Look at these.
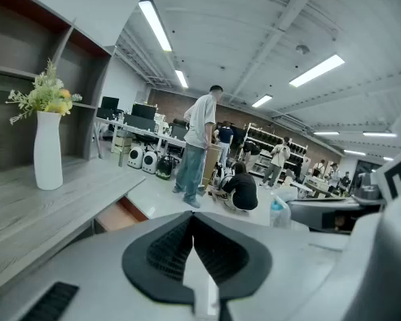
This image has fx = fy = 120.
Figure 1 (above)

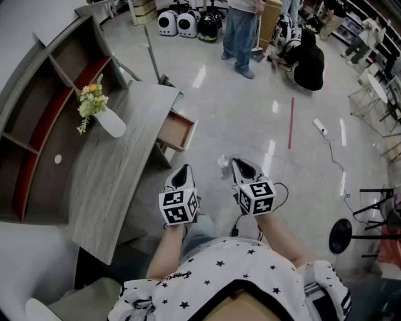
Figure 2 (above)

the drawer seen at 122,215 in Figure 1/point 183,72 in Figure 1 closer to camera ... the drawer seen at 122,215 in Figure 1
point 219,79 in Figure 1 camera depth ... 11.7 ft
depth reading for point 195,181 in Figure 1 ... 5.5 ft
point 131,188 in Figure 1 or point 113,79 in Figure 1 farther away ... point 113,79 in Figure 1
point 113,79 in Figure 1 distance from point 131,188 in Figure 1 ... 14.9 ft
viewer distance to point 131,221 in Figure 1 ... 1.6 ft
